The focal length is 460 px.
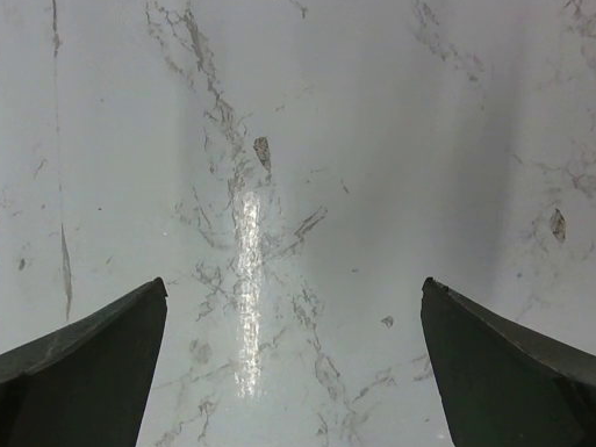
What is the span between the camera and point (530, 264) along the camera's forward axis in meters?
0.19

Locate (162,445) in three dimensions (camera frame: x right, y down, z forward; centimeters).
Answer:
(-7.4, 12.1, 24.5)

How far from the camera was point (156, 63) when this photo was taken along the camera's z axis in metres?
0.21

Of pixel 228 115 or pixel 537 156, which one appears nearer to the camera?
pixel 537 156

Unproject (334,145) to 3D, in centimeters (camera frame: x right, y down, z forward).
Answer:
(1.6, -3.4, 20.0)

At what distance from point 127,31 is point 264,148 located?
8.8 cm

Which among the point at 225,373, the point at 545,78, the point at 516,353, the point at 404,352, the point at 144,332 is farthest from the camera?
the point at 225,373

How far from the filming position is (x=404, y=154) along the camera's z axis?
0.19 metres

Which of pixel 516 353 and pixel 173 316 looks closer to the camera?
pixel 516 353

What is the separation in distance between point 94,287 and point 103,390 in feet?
0.50

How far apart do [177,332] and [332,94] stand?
5.53 inches

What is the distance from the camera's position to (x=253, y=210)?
0.700 feet

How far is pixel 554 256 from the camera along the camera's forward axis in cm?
18.4

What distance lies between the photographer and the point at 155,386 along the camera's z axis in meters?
0.24

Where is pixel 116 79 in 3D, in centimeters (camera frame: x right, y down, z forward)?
(-8.8, -7.0, 22.1)

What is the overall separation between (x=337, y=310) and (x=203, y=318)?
0.07 meters

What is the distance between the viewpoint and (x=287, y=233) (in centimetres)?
21.1

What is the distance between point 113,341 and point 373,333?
129 mm

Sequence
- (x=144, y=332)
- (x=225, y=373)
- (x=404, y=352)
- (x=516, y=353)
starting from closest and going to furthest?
(x=516, y=353), (x=144, y=332), (x=404, y=352), (x=225, y=373)

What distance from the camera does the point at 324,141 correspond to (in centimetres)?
20.1

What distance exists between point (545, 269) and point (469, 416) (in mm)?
102

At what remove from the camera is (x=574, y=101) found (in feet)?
0.57

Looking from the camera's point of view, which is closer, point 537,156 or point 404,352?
point 537,156
